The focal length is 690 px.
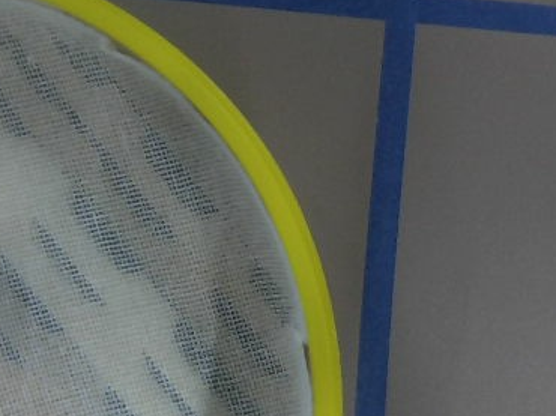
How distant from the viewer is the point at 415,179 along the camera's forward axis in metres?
0.227

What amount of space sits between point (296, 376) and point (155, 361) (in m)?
0.044

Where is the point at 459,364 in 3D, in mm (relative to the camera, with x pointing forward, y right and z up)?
(228, 59, -51)

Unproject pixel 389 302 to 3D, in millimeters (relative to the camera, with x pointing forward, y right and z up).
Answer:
(227, 37, -31)

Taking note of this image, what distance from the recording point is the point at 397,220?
8.93 inches

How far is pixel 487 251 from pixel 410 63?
6.6cm

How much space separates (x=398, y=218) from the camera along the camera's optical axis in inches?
8.93

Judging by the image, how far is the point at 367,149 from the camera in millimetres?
226

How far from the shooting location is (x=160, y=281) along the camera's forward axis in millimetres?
216

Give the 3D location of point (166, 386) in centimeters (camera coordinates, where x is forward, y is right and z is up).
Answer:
(21.4, -3.5, -5.5)

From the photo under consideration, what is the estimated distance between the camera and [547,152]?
228mm

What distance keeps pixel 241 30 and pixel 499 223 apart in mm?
105

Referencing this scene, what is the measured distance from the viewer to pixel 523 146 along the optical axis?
228mm

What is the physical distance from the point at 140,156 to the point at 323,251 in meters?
0.066

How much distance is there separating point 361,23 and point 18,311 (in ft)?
0.462

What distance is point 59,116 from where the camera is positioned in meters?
0.212

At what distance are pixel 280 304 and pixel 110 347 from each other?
5.4cm

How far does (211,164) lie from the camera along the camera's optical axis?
21.4 centimetres
